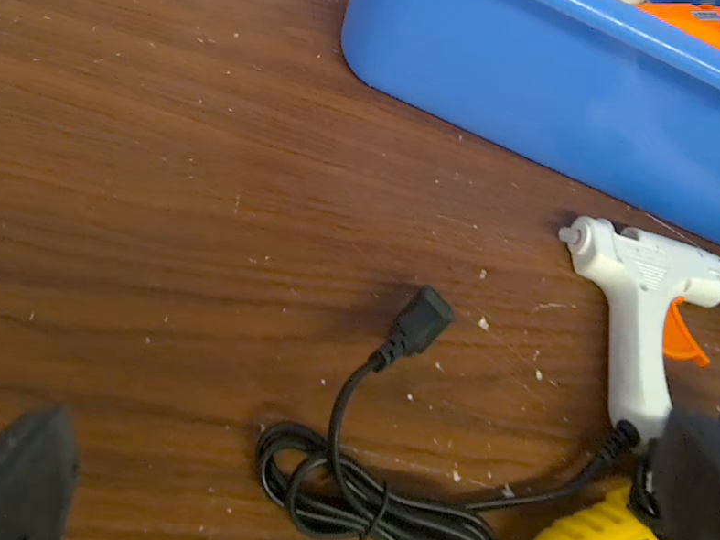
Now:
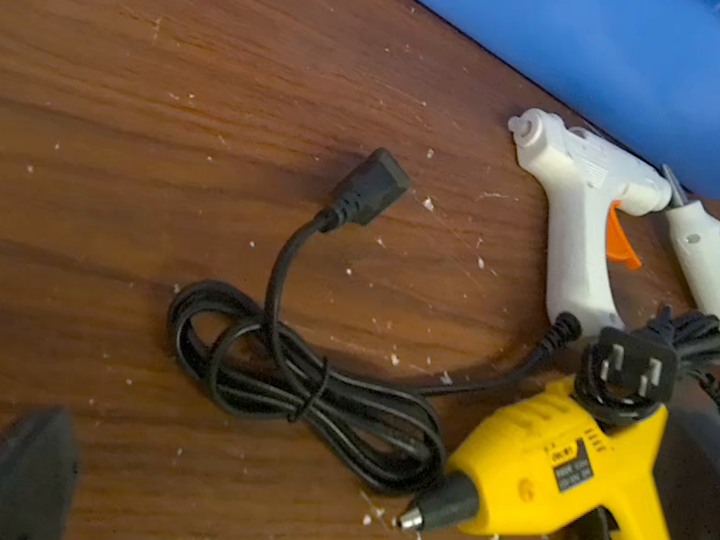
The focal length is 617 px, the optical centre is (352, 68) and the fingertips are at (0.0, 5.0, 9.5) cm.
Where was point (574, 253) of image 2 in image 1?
[630, 360]
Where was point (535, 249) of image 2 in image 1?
[596, 354]
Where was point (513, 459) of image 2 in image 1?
out of view
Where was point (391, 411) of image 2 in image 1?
[445, 529]
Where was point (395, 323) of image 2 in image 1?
[455, 442]
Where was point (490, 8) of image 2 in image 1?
[529, 130]
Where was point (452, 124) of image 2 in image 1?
[504, 242]
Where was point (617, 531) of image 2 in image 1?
out of view
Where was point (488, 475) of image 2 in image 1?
out of view
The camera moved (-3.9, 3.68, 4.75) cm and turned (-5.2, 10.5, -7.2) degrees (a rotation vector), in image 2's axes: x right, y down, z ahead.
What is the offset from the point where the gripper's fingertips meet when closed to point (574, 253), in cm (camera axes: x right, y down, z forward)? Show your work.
Match in image 1: (630, 360)
Lens distortion: small
With the camera's turn undone = (630, 360) rotated by (5.2, -10.5, 7.2) degrees = (465, 303)
Disparity in x = 465 - 574 = -109 px
Pixels from centre = 465 - 352 = 113 px
Depth = (focal length · move right - pixels from centre · move ahead) / disparity = (617 · (-3.9) - 113 · 4.75) / (-109) = (-2406.3 - 536.75) / (-109) = -2943.05 / (-109) = 27.0 cm
Right of the camera ≈ 9.7 cm
Down from the camera ≈ 7.6 cm
Offset = (right, down, depth) - fingertips = (9.7, 7.6, 27.0) - (0.0, 5.0, 9.5) = (9.7, 2.6, 17.5) cm
Would closing now pinch that exact spot? no
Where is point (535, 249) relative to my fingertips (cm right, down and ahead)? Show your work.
Match in image 1: (596, 354)
Lens distortion: small
With the camera's turn undone = (596, 354) rotated by (5.2, -10.5, 7.2) degrees = (436, 296)
Disparity in x = 436 - 535 = -99 px
Pixels from centre = 436 - 352 = 84 px
Depth = (focal length · move right - pixels from centre · move ahead) / disparity = (617 · (-3.9) - 84 · 4.75) / (-99) = (-2406.3 - 399) / (-99) = -2805.3 / (-99) = 28.3 cm
Right of the camera ≈ 8.4 cm
Down from the camera ≈ 7.7 cm
Offset = (right, down, depth) - fingertips = (8.4, 7.7, 28.3) - (0.0, 5.0, 9.5) = (8.4, 2.7, 18.8) cm
Would closing now pinch that exact spot? no
